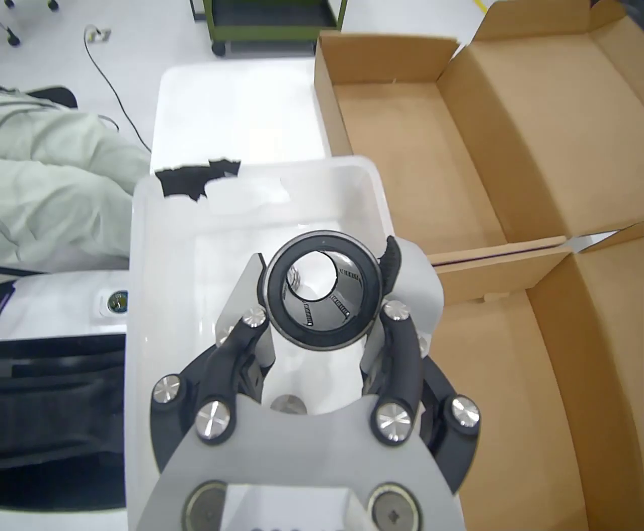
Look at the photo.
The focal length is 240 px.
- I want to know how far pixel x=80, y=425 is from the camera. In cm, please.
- Around 44.4 centimetres
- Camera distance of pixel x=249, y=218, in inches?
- Around 10.3 inches
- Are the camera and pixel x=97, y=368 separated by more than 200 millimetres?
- Yes
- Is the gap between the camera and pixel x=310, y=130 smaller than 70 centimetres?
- Yes
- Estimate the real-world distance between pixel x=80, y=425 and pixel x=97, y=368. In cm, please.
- Around 11.6 centimetres
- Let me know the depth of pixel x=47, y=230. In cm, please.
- Around 40.2 centimetres
